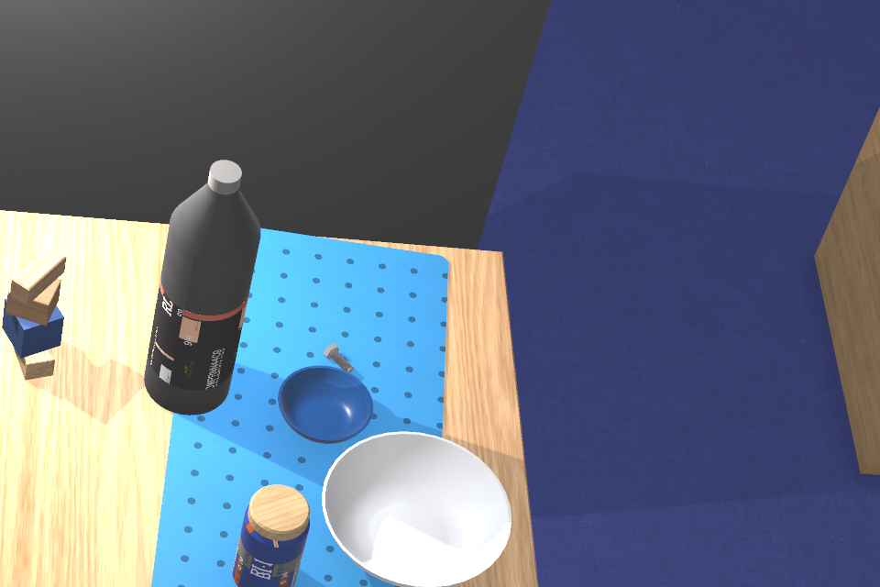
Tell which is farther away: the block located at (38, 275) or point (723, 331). point (723, 331)
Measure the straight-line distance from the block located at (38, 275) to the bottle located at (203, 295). 0.18 m
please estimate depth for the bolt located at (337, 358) 2.71 m
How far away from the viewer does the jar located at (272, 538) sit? 2.43 m
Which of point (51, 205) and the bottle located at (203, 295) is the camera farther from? point (51, 205)
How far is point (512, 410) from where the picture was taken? 2.73 m
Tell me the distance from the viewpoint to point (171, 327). 2.55 m
